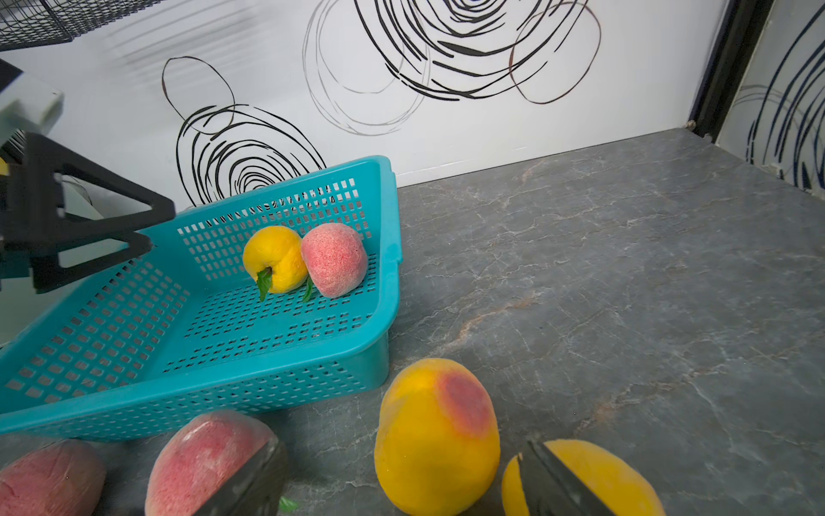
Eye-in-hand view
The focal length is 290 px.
In the tool frame, the up-or-down offset from the tool line to the blushed peach located at (437, 433) is 5.3 cm down.
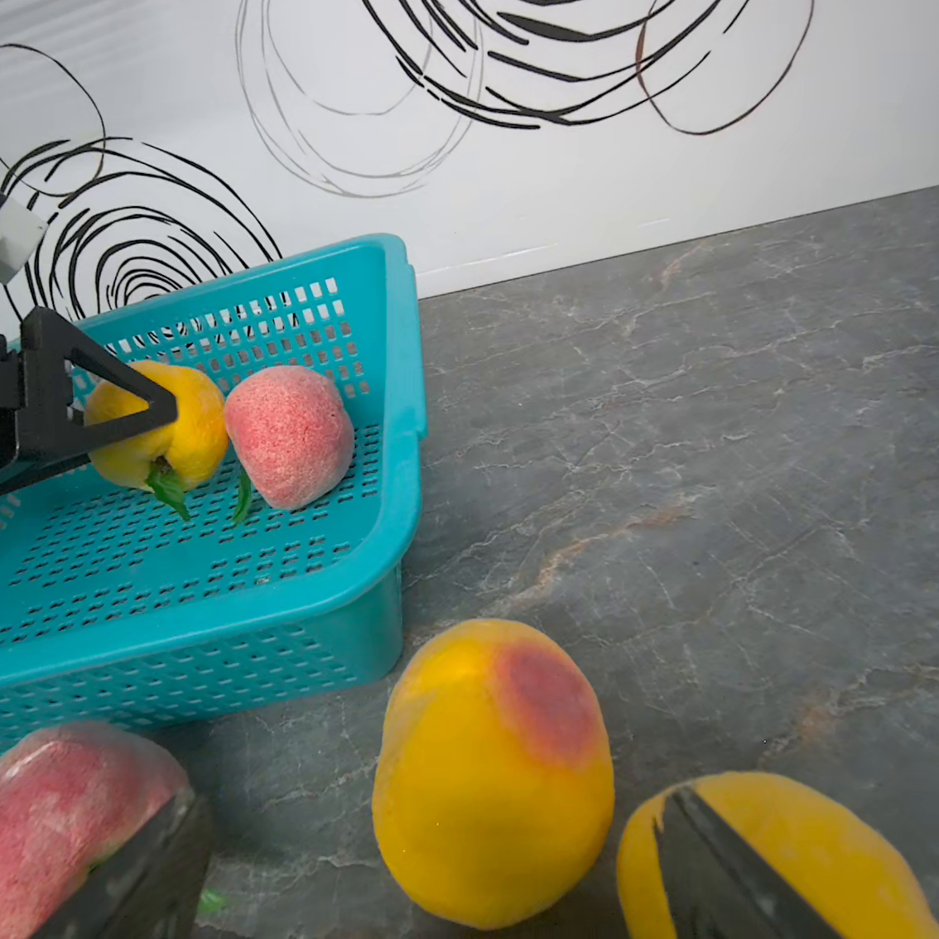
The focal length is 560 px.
In the tool frame, the up-or-down offset from the tool line to the blushed yellow peach located at (492, 763) is 4.9 cm down.
